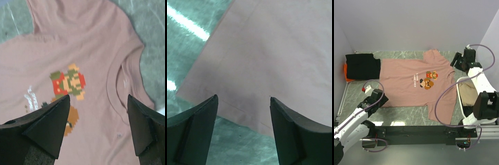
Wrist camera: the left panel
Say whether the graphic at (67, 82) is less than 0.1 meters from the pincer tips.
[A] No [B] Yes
A
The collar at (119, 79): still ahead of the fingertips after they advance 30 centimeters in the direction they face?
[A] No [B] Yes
A
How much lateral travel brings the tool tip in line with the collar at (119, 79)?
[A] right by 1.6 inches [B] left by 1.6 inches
A
